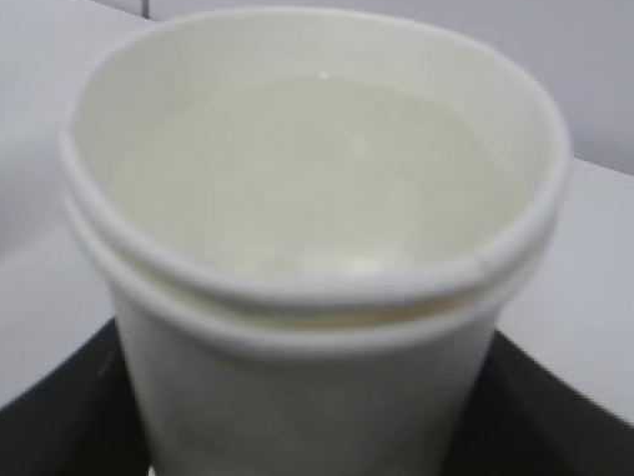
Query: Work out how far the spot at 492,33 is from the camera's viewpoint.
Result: 13.0 inches.
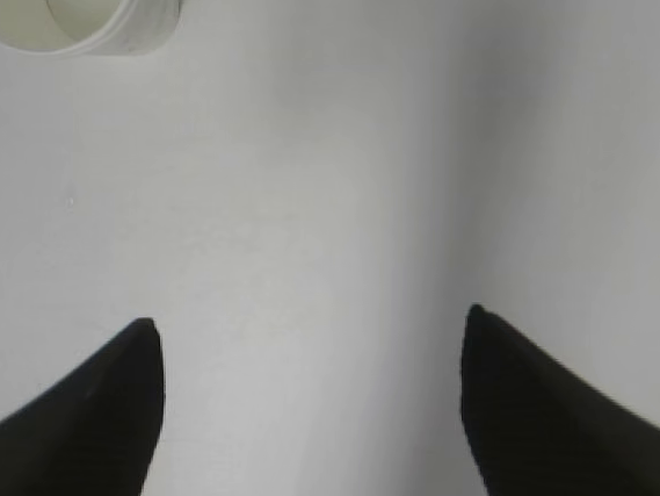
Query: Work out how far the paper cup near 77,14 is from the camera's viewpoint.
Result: 11.0 inches.
